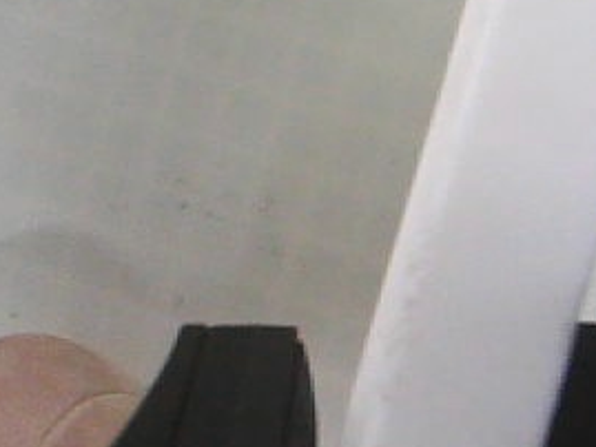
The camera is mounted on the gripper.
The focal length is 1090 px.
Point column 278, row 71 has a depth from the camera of 327mm.
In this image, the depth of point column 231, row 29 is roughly 332mm.
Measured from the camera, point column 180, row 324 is 335mm away.
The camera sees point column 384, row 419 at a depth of 94mm.
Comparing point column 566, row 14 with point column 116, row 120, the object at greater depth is point column 116, row 120.
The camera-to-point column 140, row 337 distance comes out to 346mm.
